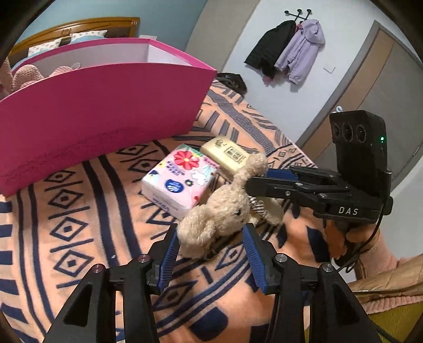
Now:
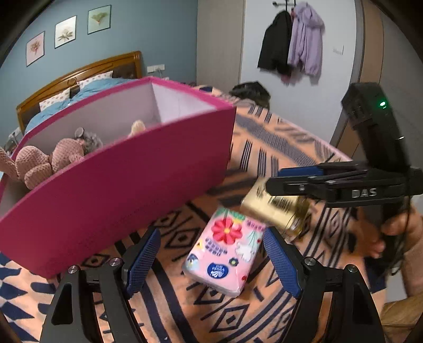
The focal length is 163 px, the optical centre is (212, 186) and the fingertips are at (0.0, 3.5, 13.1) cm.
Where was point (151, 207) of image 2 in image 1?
[122, 136]
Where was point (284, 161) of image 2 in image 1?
[244, 135]
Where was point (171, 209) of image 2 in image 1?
[139, 143]
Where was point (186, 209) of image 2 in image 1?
[153, 145]
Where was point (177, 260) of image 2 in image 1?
[137, 182]
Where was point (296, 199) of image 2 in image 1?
[248, 156]
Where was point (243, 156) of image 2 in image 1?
[209, 120]
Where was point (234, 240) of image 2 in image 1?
[191, 167]
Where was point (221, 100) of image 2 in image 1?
[205, 64]
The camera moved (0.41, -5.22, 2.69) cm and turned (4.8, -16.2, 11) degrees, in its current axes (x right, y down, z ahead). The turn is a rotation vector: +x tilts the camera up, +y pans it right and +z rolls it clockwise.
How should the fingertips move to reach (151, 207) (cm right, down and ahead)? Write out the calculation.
Same point in image 1: (122, 136)
Lens distortion: too large to triangulate
Estimated depth ~ 15.5 cm
Right of the camera ~ -6.1 cm
Down from the camera ~ 2.1 cm
From the fingertips = (right, down, depth) - fingertips = (-6.1, 2.1, 15.5) - (0.0, 3.5, 13.1) = (-6.1, -1.4, 2.4) cm
Between the fingers? no
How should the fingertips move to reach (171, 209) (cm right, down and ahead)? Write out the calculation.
Same point in image 1: (139, 143)
Lens distortion: too large to triangulate
Estimated depth ~ 18.1 cm
Right of the camera ~ -4.7 cm
Down from the camera ~ 2.7 cm
From the fingertips = (right, down, depth) - fingertips = (-4.7, 2.7, 18.1) - (0.0, 3.5, 13.1) = (-4.7, -0.8, 5.0) cm
Between the fingers? no
